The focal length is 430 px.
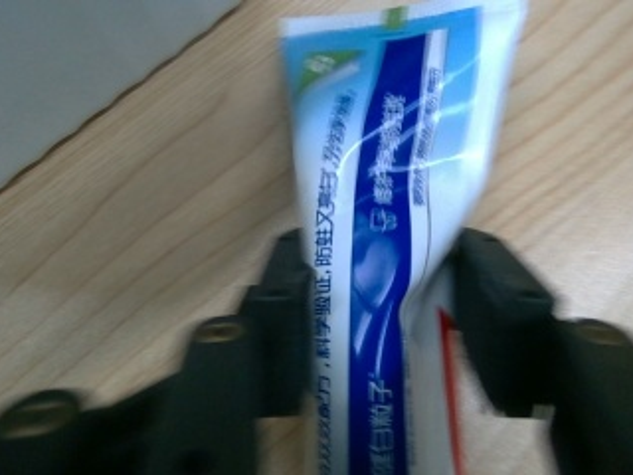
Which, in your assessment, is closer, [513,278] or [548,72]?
[513,278]

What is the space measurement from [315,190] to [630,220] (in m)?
0.088

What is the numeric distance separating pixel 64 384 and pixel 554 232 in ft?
0.429

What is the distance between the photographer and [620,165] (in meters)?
0.111

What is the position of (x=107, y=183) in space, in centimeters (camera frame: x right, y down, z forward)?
(-5.4, -1.4, 11.5)

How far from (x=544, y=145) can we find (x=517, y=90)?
0.017 meters

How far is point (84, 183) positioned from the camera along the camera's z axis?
11.5 cm

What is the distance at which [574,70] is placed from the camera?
11.5cm

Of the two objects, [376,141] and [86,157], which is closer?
[376,141]

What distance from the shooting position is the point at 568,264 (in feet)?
0.357

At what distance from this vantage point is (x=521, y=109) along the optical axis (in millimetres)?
114

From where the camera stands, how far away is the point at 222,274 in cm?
11.1

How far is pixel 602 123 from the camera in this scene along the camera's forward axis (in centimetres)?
11.3

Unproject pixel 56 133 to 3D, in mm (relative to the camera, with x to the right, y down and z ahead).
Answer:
(-64, -26, 109)

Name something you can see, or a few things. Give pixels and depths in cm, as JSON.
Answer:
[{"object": "toothpaste tube", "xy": [388, 169], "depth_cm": 7.9}]

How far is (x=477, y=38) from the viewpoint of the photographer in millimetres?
80

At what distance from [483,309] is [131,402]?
0.195ft

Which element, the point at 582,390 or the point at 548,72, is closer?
the point at 582,390
